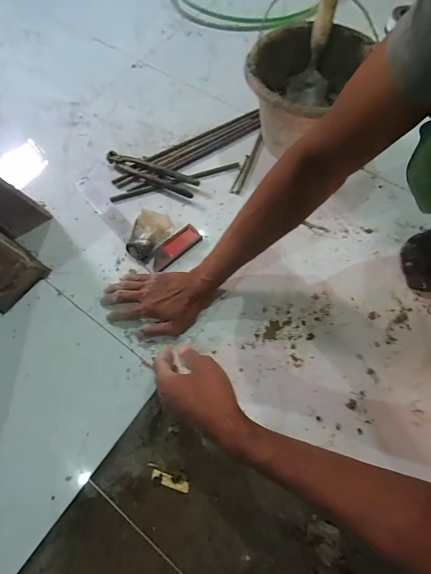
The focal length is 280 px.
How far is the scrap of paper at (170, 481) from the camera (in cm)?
45.1
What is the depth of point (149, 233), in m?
0.522
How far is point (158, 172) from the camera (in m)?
0.612
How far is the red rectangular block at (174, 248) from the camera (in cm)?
56.1
